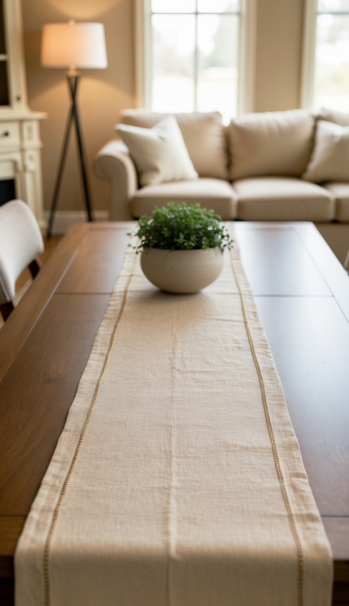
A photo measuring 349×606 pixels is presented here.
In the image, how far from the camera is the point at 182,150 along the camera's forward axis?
450cm

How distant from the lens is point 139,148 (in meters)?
4.31

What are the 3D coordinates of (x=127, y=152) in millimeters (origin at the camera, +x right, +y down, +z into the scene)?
(-310, -993, 4418)

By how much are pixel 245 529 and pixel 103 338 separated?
2.32 ft

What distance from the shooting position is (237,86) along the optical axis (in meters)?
5.28

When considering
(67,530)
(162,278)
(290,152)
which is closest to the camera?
(67,530)

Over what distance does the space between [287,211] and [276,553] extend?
11.6 feet

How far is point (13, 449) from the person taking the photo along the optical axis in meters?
1.06

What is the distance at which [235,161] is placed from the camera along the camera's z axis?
4789mm

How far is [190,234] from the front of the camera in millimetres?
1708

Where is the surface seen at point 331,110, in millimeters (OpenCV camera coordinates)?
(1119, -1376, 4801)

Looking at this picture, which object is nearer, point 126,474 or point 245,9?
point 126,474

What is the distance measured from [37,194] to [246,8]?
2098 mm

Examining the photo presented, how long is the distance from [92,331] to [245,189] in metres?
3.03

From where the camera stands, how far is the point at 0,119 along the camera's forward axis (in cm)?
455

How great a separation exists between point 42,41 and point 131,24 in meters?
0.69

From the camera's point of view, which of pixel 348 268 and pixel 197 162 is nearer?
pixel 348 268

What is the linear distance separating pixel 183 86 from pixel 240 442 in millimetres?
4654

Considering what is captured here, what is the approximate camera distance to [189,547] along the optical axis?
0.83 meters

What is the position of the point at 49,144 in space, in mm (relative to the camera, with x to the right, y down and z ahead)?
(-995, -1259, 5333)

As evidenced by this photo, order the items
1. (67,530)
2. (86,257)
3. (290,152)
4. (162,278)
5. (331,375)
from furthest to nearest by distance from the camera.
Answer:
(290,152), (86,257), (162,278), (331,375), (67,530)

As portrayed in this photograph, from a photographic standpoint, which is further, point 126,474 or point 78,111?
point 78,111

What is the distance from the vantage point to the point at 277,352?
4.66 ft
